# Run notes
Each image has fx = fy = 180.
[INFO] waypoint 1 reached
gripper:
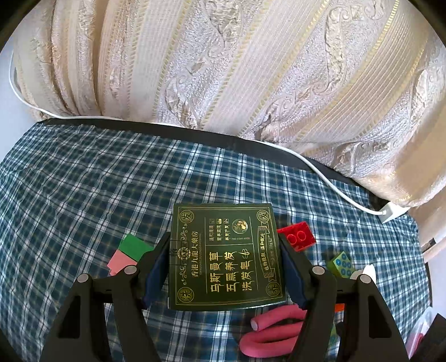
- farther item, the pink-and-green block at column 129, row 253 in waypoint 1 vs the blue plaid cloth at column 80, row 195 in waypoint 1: blue plaid cloth
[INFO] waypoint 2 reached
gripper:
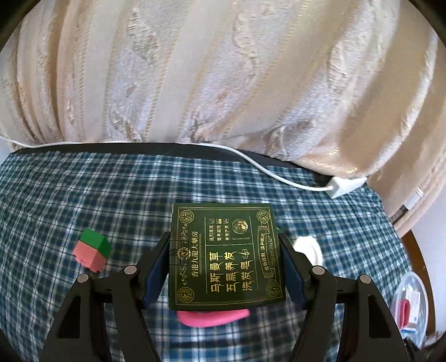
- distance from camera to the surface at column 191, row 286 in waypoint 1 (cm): 7.7
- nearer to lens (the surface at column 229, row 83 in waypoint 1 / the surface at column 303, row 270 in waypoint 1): surface at column 303, row 270 in waypoint 1
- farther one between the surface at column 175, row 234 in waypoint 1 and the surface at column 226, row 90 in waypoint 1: surface at column 226, row 90 in waypoint 1
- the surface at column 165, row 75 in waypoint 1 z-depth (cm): 22.7
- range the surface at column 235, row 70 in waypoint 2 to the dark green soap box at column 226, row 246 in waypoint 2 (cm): 27.0
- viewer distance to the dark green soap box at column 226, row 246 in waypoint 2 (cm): 9.2
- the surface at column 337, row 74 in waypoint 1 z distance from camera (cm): 18.6
